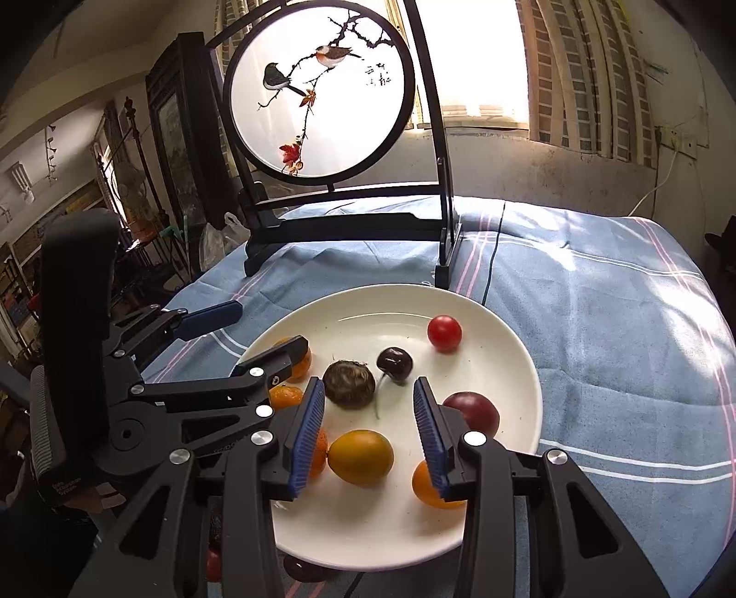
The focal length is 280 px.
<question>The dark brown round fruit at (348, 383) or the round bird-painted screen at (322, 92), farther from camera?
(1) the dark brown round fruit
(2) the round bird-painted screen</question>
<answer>(2) the round bird-painted screen</answer>
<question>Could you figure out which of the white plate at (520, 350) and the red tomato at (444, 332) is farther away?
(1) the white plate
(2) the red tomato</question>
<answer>(2) the red tomato</answer>
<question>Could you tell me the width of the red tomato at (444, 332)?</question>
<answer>3.1 cm.</answer>
